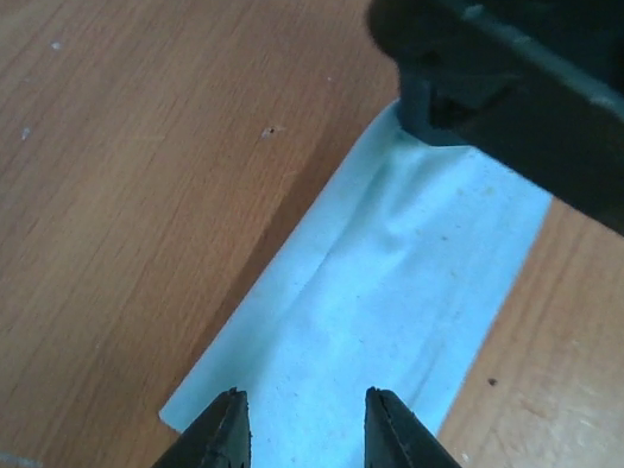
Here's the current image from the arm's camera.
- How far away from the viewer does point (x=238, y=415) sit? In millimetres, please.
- 88 millimetres or so.
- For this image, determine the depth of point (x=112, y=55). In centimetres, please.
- I'd estimate 16.9 centimetres.
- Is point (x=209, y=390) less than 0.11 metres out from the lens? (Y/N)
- N
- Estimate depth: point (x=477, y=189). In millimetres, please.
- Close to 161 millimetres.
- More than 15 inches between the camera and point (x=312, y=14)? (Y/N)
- N
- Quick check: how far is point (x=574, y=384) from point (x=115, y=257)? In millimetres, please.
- It comes to 154 millimetres.
